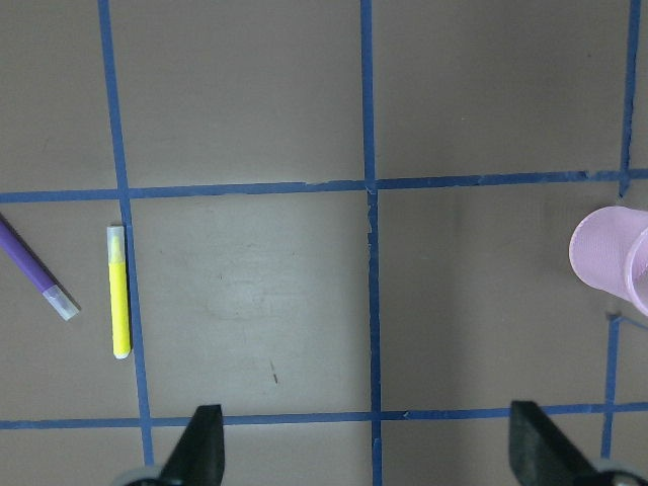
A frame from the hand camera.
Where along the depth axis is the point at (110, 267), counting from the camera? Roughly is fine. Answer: 46cm
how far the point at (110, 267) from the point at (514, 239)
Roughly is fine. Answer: 39cm
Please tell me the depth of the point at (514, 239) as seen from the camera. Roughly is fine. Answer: 46cm
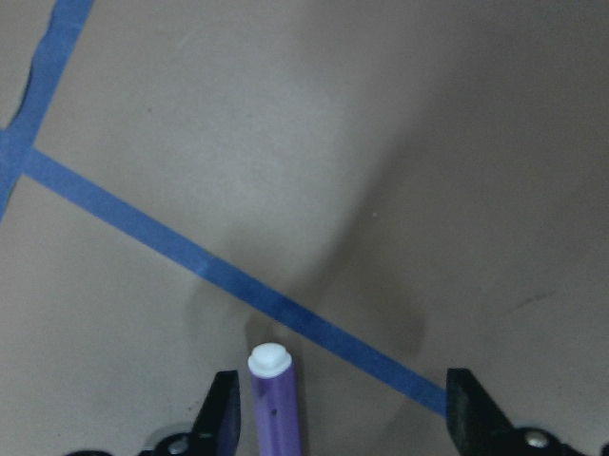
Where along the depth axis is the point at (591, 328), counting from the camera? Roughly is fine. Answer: 15cm
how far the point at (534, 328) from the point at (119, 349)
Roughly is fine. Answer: 15cm
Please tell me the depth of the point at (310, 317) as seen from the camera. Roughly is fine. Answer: 16cm
